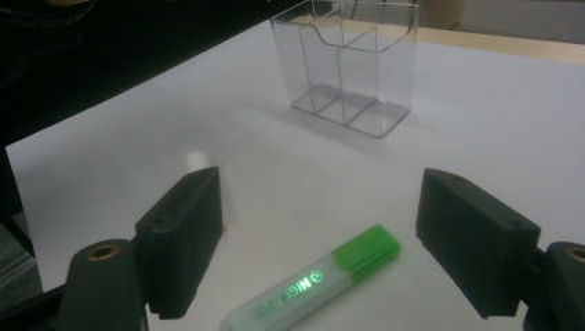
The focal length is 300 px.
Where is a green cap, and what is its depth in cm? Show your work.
Location: (373, 248)
Edges: (343, 268), (391, 236)
Size in the image = √((391 - 343)² + (268 - 236)²) = 58 px
Actual size ≈ 3.8 cm
Depth = focal length × actual size / size in the image = 300 × 3.8 / 58 = 19.7 cm
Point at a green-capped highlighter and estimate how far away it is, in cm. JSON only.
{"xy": [271, 313], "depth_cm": 17.2}
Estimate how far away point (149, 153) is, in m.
0.345
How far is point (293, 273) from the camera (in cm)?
20.3
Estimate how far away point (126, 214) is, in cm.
27.8
